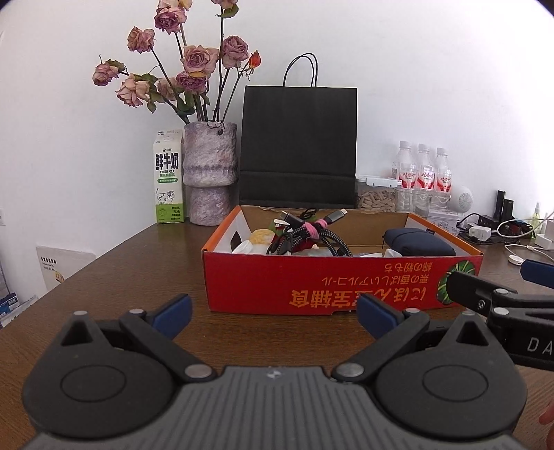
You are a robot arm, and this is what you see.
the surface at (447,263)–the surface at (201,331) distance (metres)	0.270
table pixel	(139,276)
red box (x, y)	(340,276)
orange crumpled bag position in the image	not in view
